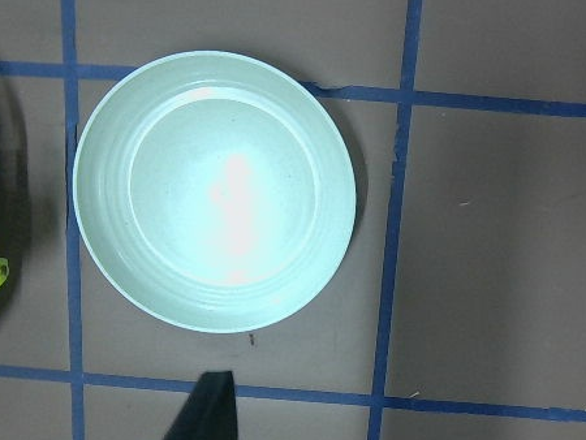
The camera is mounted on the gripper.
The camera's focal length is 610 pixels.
the plate est. width - 19.7 centimeters.
camera range to the plate - 44.2 centimeters.
